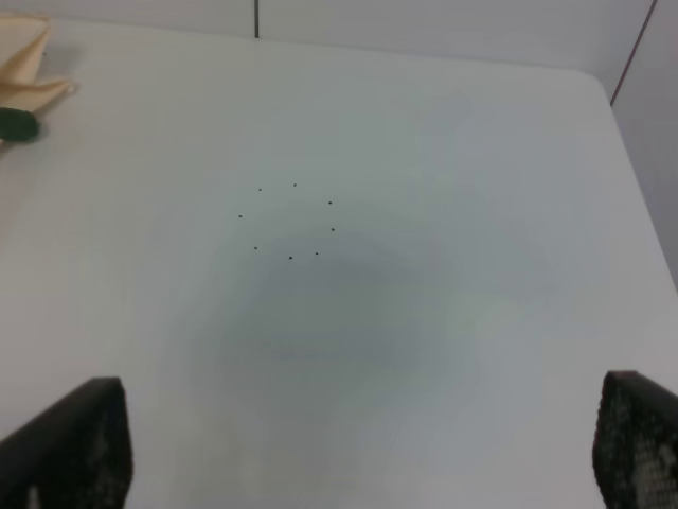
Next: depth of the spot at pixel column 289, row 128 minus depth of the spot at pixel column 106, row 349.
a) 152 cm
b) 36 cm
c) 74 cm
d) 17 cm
d
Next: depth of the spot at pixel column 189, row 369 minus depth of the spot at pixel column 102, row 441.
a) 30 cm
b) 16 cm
a
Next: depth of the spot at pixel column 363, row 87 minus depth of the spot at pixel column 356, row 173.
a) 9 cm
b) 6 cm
a
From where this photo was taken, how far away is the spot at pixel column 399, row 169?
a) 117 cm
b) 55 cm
b
